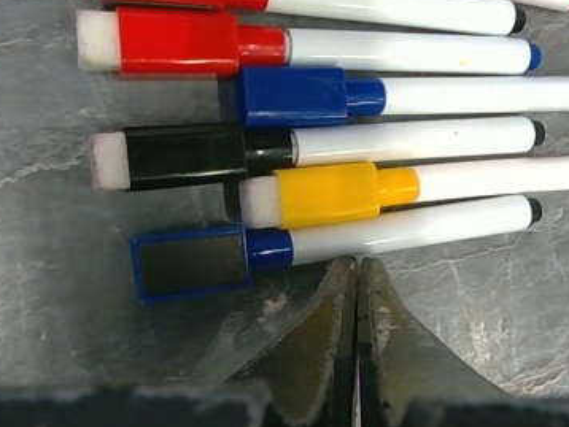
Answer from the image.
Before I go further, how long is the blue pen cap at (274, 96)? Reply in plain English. Around 23 millimeters, longest side.
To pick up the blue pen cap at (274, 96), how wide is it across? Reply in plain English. My estimate is 12 millimeters.
